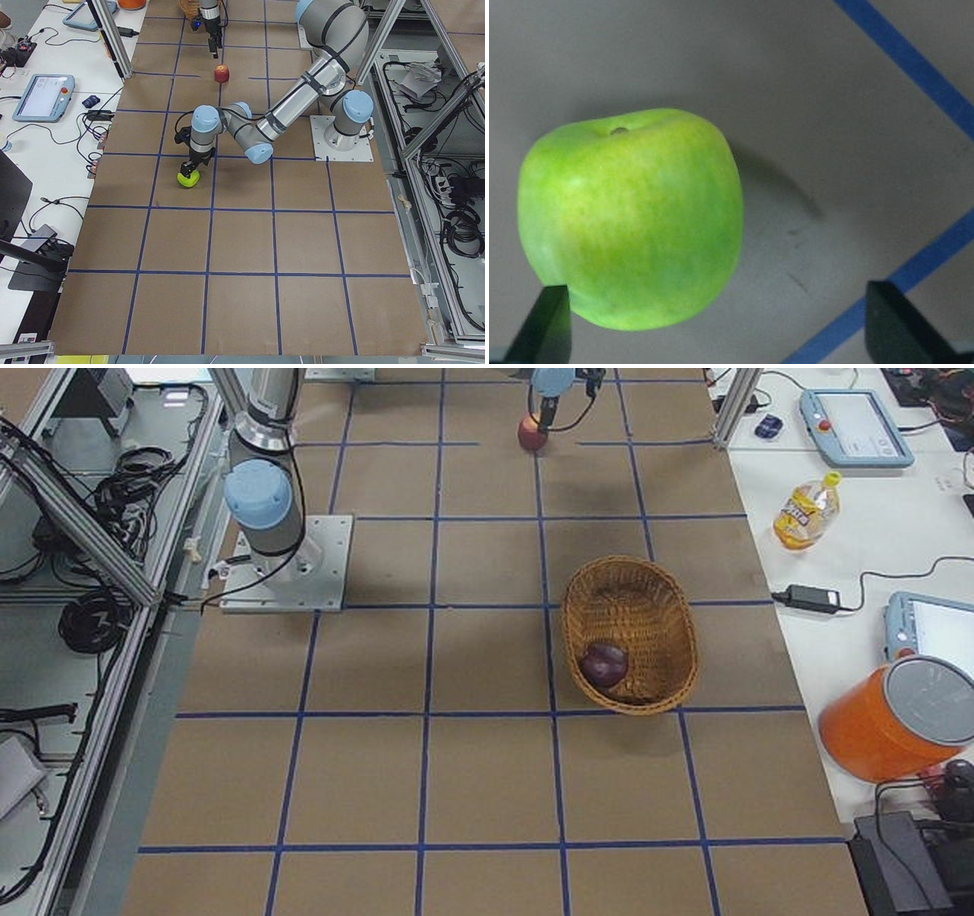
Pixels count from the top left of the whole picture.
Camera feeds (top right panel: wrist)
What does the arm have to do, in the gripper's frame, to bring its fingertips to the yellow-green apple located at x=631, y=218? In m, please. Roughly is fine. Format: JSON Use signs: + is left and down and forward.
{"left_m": 0.03, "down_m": -0.03, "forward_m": -0.01}

